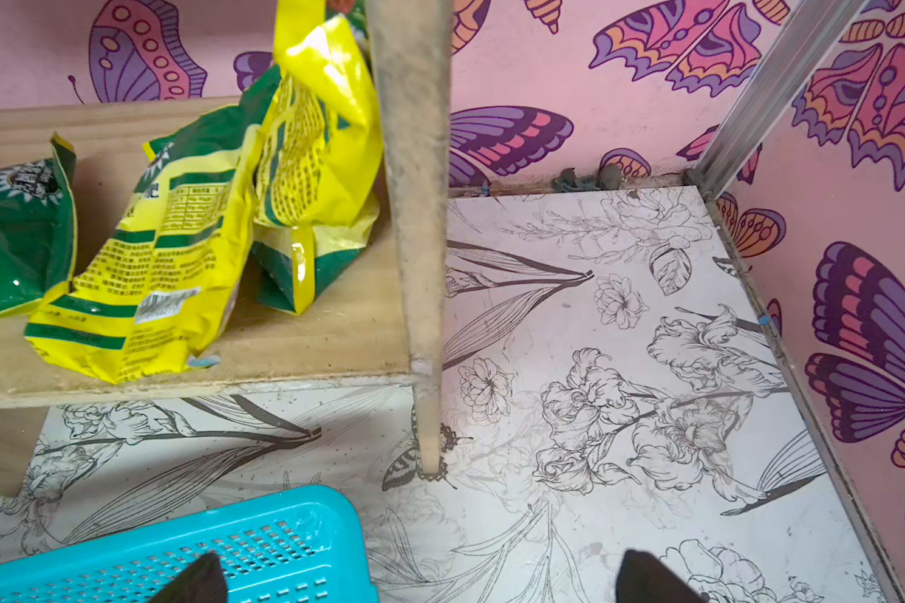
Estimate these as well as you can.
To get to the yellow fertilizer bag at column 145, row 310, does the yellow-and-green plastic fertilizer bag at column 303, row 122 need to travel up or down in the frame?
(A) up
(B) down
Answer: B
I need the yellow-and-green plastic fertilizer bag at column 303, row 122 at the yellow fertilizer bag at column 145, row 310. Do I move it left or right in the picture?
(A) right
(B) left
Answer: B
